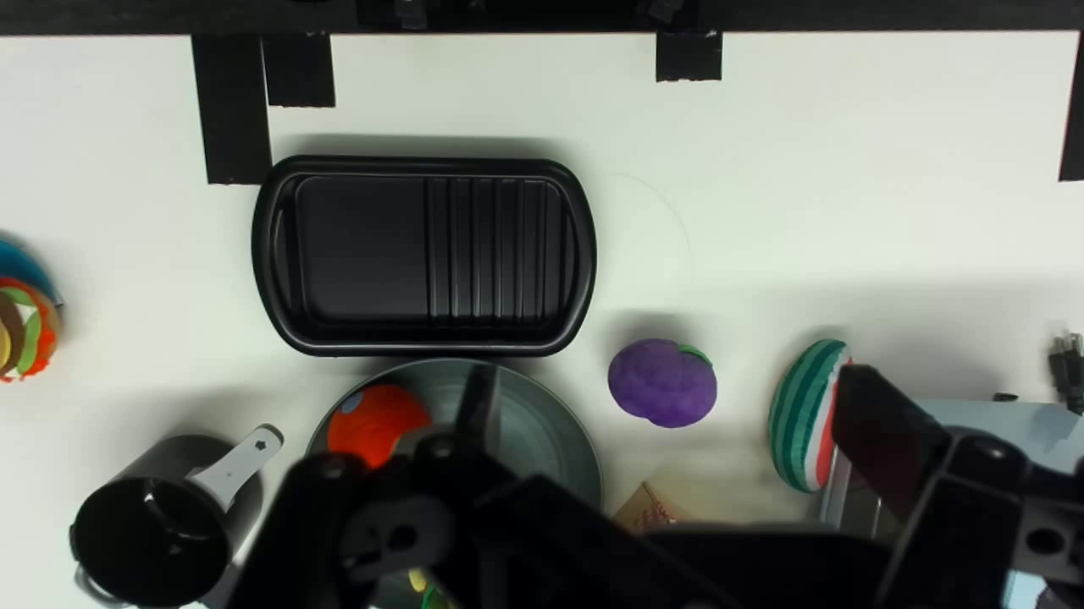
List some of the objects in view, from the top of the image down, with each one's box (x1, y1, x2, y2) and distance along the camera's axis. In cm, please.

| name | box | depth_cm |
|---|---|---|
| black rectangular tray | [252, 156, 596, 356] | 49.1 |
| blue round object | [0, 239, 58, 304] | 48.4 |
| toy burger | [0, 277, 60, 382] | 46.5 |
| purple plush toy | [608, 339, 717, 428] | 46.8 |
| toy watermelon slice | [768, 340, 852, 492] | 49.9 |
| round metal pan | [308, 359, 603, 609] | 53.7 |
| orange ball | [328, 385, 432, 469] | 45.7 |
| black metal pot | [69, 425, 282, 607] | 53.7 |

